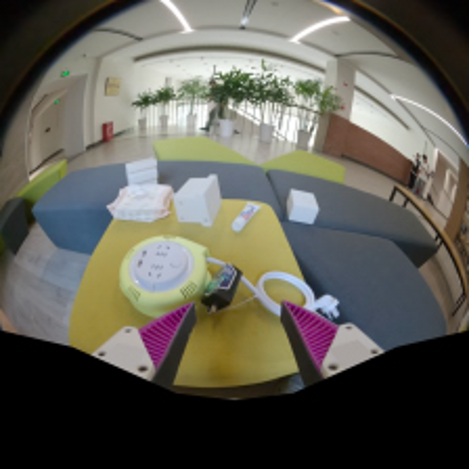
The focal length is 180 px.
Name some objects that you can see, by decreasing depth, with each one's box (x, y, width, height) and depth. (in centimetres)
green potted plant: [178, 77, 29, 51], 423.6 cm
green potted plant: [153, 86, 23, 42], 420.4 cm
green potted plant: [132, 90, 21, 40], 419.3 cm
red fire extinguisher box: [103, 121, 10, 21], 333.6 cm
green potted plant: [247, 61, 46, 81], 301.9 cm
green potted plant: [293, 80, 27, 69], 296.9 cm
green potted plant: [207, 67, 44, 71], 292.4 cm
green ottoman: [262, 151, 83, 33], 115.1 cm
green ottoman: [153, 136, 102, 29], 110.5 cm
white box: [128, 168, 29, 16], 53.3 cm
white box: [126, 157, 31, 17], 52.2 cm
white box: [287, 188, 31, 36], 51.0 cm
white tube: [232, 203, 28, 29], 42.6 cm
white box: [174, 174, 48, 52], 35.6 cm
black power adapter: [201, 264, 42, 48], 22.9 cm

